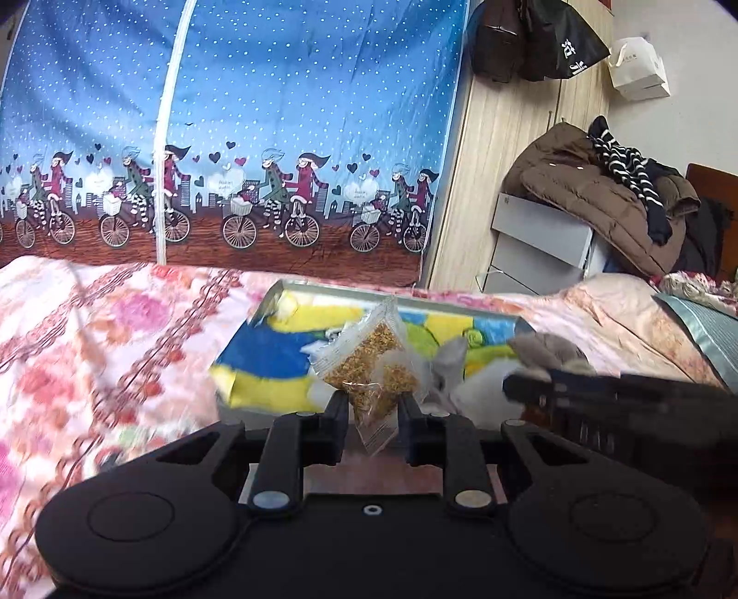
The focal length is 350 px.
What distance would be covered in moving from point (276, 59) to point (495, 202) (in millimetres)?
835

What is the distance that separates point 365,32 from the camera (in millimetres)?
769

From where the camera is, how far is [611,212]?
0.722 m

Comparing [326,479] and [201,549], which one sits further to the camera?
[326,479]

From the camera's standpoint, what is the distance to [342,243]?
1045 mm

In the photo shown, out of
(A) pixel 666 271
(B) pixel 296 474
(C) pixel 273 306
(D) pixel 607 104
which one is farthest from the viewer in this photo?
(D) pixel 607 104

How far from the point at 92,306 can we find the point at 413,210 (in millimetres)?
934

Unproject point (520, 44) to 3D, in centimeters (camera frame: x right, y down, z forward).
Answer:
(42.0, -78.2, 68.6)

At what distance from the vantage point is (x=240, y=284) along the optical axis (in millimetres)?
510

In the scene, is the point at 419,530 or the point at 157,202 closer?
the point at 419,530

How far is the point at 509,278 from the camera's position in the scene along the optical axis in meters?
1.105

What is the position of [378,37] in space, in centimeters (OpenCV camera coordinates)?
(1.6, -84.6, 78.7)

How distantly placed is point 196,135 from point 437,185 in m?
0.754

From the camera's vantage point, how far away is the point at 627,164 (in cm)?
82.6

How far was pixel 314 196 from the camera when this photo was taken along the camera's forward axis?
0.956 metres

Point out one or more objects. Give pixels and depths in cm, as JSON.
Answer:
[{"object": "bed", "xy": [115, 332], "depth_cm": 32.5}, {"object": "shallow box", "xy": [461, 311], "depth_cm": 51.7}]

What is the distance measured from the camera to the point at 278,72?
0.760m

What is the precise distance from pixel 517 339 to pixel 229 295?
0.390 meters
